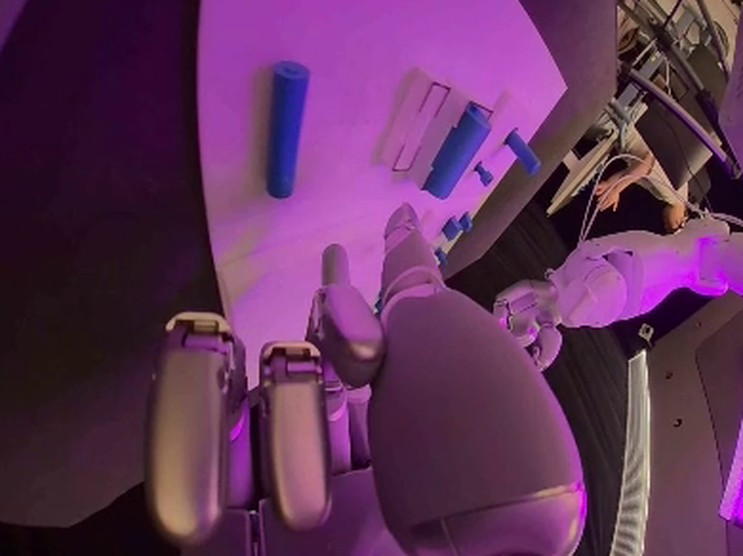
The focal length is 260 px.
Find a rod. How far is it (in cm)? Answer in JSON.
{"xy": [286, 130], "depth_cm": 9.0}
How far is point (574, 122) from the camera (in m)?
0.37
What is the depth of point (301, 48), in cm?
7.9
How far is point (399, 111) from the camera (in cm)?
13.8
